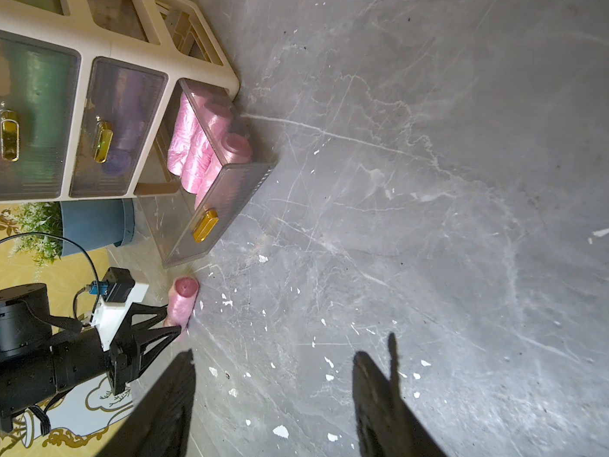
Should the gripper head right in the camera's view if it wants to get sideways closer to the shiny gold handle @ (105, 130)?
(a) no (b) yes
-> (a) no
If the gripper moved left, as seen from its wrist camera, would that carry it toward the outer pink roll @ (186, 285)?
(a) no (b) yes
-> (b) yes
